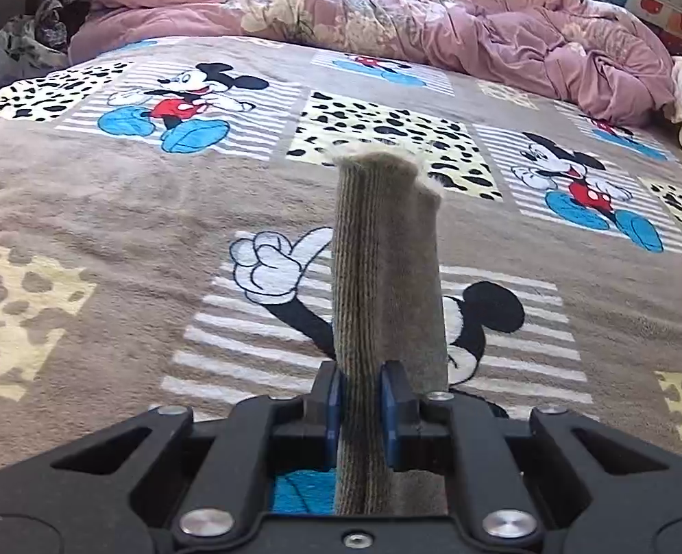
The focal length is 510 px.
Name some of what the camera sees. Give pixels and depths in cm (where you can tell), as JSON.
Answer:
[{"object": "crumpled purple duvet", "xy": [391, 14], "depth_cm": 115.7}, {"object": "garment", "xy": [388, 281]}]

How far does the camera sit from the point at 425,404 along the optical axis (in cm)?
10.6

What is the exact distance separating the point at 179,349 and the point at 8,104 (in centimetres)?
57.4

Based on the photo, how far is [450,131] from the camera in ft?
2.584

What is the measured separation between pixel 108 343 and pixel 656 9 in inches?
72.13

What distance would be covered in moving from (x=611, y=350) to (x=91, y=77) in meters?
0.837

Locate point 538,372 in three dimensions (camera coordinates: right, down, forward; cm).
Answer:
(14.8, 7.3, 36.0)

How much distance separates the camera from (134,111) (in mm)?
637

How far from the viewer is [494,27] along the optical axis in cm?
121.3

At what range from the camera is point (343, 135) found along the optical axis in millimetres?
676

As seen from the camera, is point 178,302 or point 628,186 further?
point 628,186

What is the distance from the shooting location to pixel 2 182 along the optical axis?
17.12 inches

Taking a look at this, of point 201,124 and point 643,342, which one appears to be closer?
point 643,342

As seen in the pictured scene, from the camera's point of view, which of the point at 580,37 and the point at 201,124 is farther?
the point at 580,37

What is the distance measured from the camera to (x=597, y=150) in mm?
891

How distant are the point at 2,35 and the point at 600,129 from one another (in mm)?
1695

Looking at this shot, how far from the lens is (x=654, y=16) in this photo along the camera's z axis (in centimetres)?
132.2

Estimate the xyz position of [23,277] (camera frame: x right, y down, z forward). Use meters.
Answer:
(-0.247, 0.002, 0.342)
